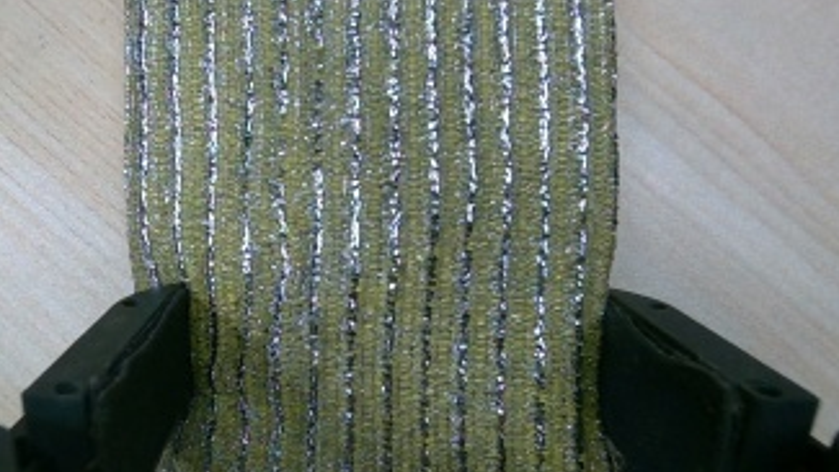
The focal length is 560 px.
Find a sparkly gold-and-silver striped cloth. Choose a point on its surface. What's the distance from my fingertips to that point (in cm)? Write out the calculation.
Where the fingertips would meet: pixel (381, 318), depth ≈ 11.2 cm
Sparkly gold-and-silver striped cloth: pixel (370, 135), depth ≈ 9.0 cm
Ahead = object depth − fingertip depth = 9.0 − 11.2 = -2.2 cm
Right of the fingertips ≈ -0.4 cm
Down from the fingertips ≈ -3.1 cm
Distance = √(ahead² + right² + down²) = √((-2.2)² + (-0.4)² + (-3.1)²) = 3.8 cm
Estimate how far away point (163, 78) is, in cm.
9.4
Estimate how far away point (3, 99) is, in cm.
11.6
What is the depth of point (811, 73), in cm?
10.6
